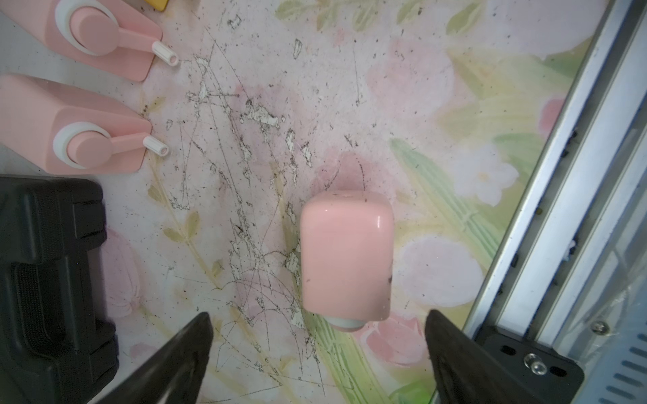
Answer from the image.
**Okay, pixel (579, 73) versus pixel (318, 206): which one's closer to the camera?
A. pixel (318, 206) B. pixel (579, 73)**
A

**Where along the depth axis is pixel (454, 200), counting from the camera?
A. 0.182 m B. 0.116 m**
A

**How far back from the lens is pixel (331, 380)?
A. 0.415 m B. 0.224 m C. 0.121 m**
B

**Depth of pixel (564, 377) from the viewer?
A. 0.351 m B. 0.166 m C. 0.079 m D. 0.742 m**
B

